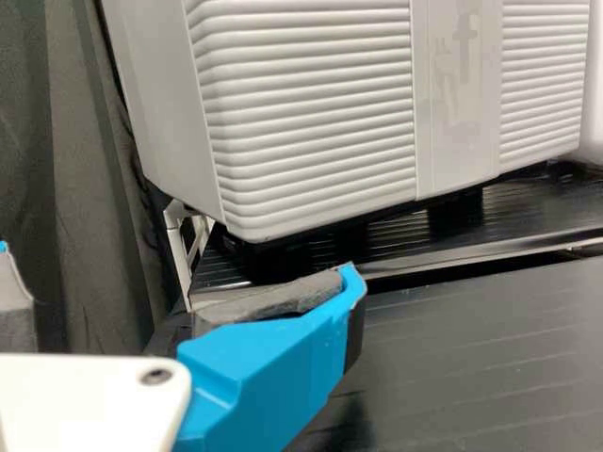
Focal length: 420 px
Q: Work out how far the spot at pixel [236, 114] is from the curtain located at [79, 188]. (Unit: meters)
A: about 0.663 metres
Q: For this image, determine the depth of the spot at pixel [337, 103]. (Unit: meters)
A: about 0.279 metres
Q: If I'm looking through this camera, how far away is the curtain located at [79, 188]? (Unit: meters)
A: about 0.809 metres
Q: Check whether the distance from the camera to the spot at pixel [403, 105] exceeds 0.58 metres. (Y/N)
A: N
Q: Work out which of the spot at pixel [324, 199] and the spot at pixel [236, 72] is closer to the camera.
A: the spot at pixel [236, 72]
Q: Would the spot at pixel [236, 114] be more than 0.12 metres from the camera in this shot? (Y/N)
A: Y
